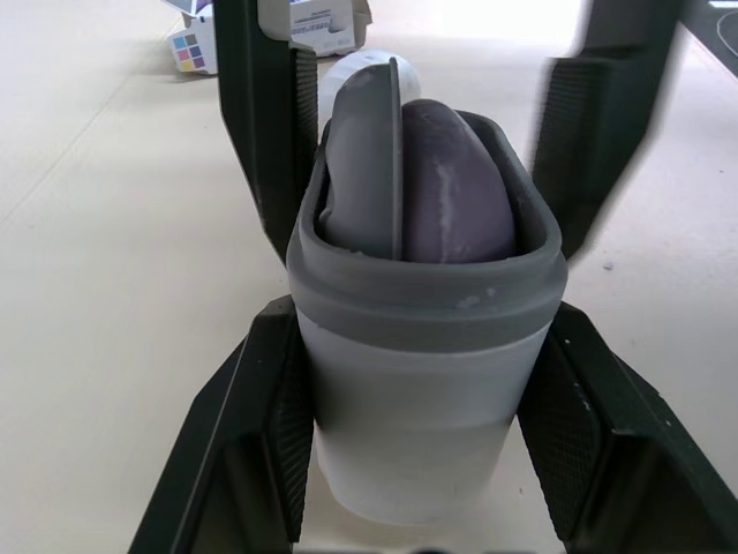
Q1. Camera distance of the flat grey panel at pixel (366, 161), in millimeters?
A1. About 65 mm

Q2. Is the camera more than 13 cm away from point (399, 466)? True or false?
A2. False

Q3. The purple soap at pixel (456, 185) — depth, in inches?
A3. About 2.5 in

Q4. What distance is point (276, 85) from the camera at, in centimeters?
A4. About 7.6 cm

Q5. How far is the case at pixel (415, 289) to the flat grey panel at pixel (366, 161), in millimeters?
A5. About 21 mm

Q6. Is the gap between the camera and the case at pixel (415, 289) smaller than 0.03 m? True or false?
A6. False

